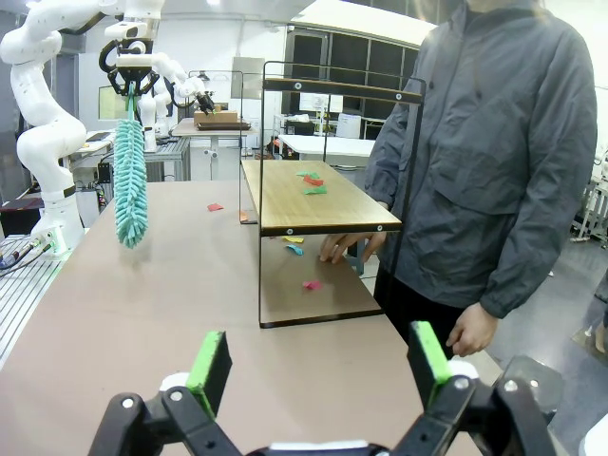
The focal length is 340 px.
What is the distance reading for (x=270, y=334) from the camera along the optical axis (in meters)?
0.483

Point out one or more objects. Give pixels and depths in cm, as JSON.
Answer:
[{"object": "shelf", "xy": [313, 200], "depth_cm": 53.7}]

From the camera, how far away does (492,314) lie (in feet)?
1.550

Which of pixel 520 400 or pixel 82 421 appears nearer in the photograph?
pixel 520 400

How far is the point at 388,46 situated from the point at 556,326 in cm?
651.7

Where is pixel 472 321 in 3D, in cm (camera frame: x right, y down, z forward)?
(26.7, 13.5, 48.8)

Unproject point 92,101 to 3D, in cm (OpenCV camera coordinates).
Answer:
(-393.0, -251.2, 513.7)

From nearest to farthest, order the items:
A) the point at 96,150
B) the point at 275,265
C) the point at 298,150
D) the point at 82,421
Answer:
the point at 82,421 < the point at 275,265 < the point at 298,150 < the point at 96,150

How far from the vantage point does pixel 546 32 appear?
36.9 cm

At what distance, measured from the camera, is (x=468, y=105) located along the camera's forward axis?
499 mm

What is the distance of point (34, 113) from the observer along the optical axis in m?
0.715

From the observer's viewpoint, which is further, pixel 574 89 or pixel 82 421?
pixel 574 89

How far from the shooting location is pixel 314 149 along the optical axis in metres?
1.935

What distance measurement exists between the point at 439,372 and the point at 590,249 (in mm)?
4427

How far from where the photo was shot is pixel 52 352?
0.377 m

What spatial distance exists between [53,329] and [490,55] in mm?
834

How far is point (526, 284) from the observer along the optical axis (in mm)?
436

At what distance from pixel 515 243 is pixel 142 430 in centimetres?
52.2
